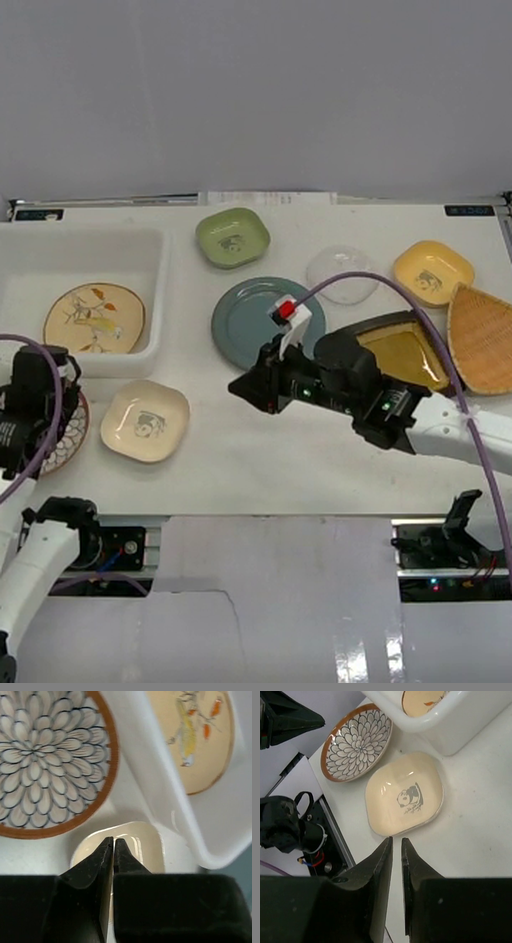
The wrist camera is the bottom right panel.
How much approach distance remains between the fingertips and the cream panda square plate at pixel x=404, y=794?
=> 20.0 cm
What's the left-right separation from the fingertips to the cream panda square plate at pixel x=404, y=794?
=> Right: 0.3 cm
